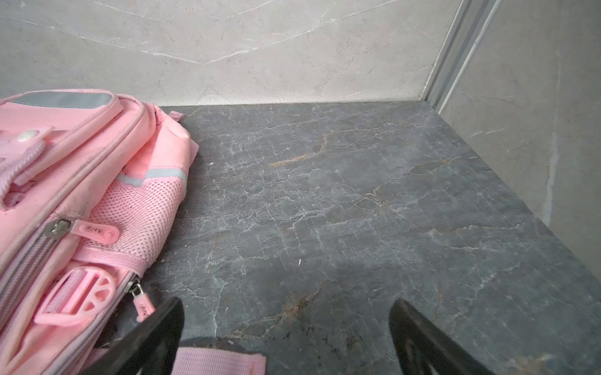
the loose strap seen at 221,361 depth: 5.8 inches.
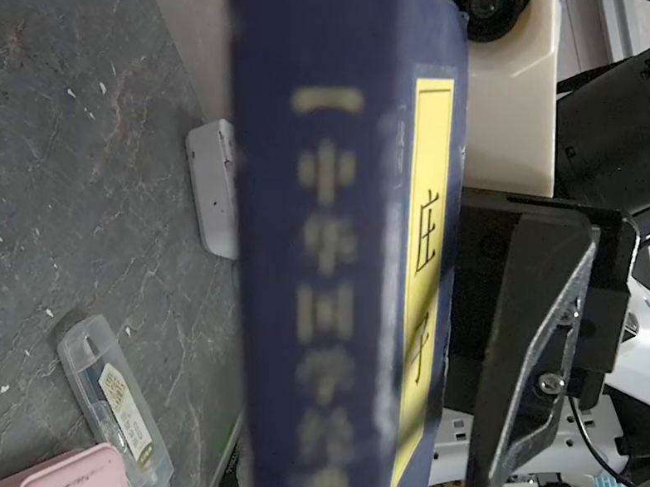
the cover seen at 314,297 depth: 1.8 inches.
